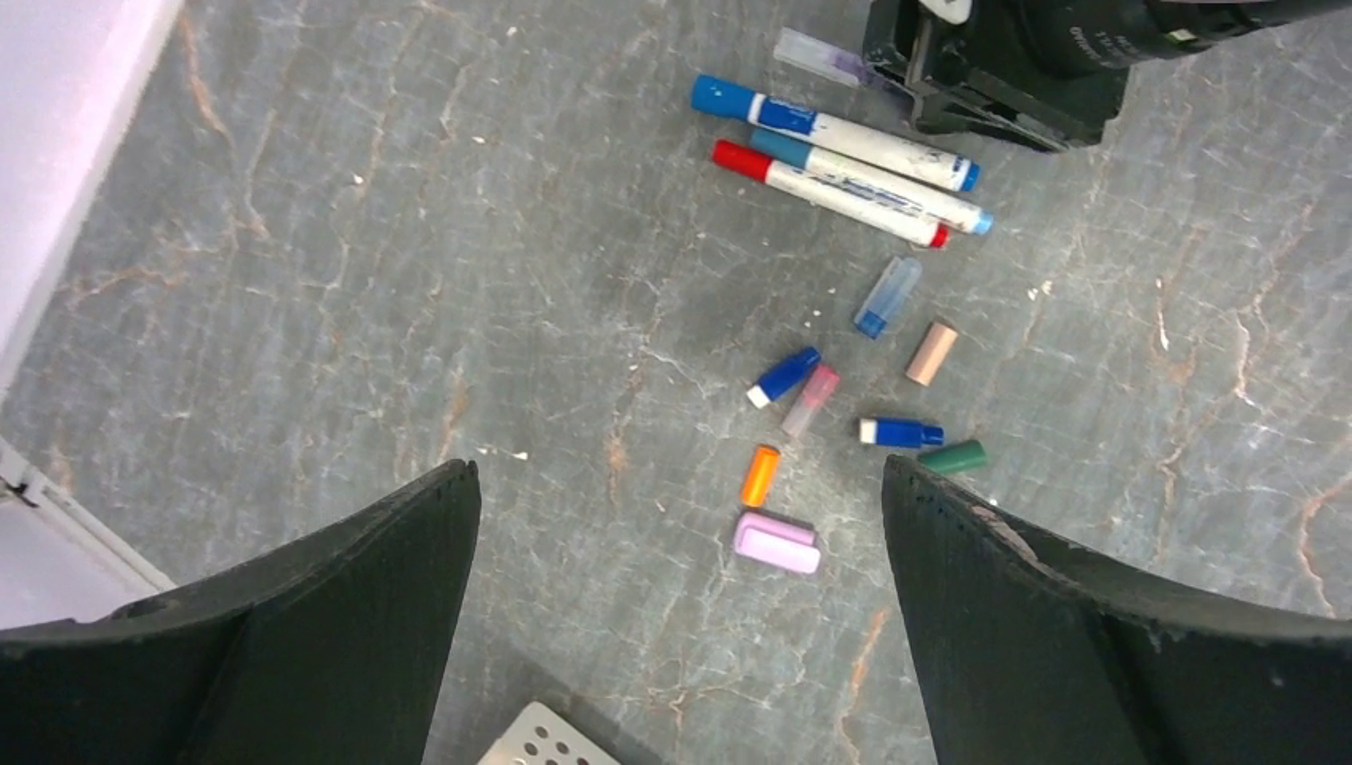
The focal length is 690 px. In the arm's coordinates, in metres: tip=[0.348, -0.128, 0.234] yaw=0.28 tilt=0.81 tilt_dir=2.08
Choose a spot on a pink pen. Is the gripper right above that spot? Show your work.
Pink pen: pixel (823, 378)
Spot straight below the gripper: (775, 379)
Error right in the picture ≈ 0.024 m
Error up in the picture ≈ 0.000 m
Picture right, in the arm's axes = (cos(yaw), sin(yaw)) = (cos(0.28), sin(0.28)) = (0.961, 0.276)
Picture up, in the arm's axes = (-sin(yaw), cos(yaw)) = (-0.276, 0.961)
Move = error right * picture right + error up * picture up = 0.024 * (0.961, 0.276) + 0.000 * (-0.276, 0.961) = (0.023, 0.007) m
Goal = tip + move = (0.348, -0.128) + (0.023, 0.007) = (0.371, -0.121) m
Length of the move = sqrt(0.023^2 + 0.007^2) = 0.024 m
Lined up (within 0.02 m)? 0.024 >= 0.02, so no
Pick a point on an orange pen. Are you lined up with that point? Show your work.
Orange pen: pixel (767, 455)
Spot straight below the gripper: (775, 379)
Error right in the picture ≈ -0.004 m
Error up in the picture ≈ -0.040 m
Picture right, in the arm's axes = (cos(yaw), sin(yaw)) = (cos(0.28), sin(0.28)) = (0.961, 0.276)
Picture up, in the arm's axes = (-sin(yaw), cos(yaw)) = (-0.276, 0.961)
Move = error right * picture right + error up * picture up = -0.004 * (0.961, 0.276) + (-0.040) * (-0.276, 0.961) = (0.007, -0.040) m
Goal = tip + move = (0.348, -0.128) + (0.007, -0.040) = (0.355, -0.168) m
Length of the move = sqrt(0.007^2 + (-0.040)^2) = 0.041 m
Lined up (within 0.02 m)? 0.041 >= 0.02, so no
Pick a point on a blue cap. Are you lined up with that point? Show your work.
Blue cap: pixel (719, 96)
Spot straight below the gripper: (775, 379)
Error right in the picture ≈ -0.027 m
Error up in the picture ≈ 0.140 m
Picture right, in the arm's axes = (cos(yaw), sin(yaw)) = (cos(0.28), sin(0.28)) = (0.961, 0.276)
Picture up, in the arm's axes = (-sin(yaw), cos(yaw)) = (-0.276, 0.961)
Move = error right * picture right + error up * picture up = -0.027 * (0.961, 0.276) + 0.140 * (-0.276, 0.961) = (-0.065, 0.127) m
Goal = tip + move = (0.348, -0.128) + (-0.065, 0.127) = (0.283, -0.001) m
Length of the move = sqrt((-0.065)^2 + 0.127^2) = 0.143 m
Lined up (within 0.02 m)? 0.143 >= 0.02, so no
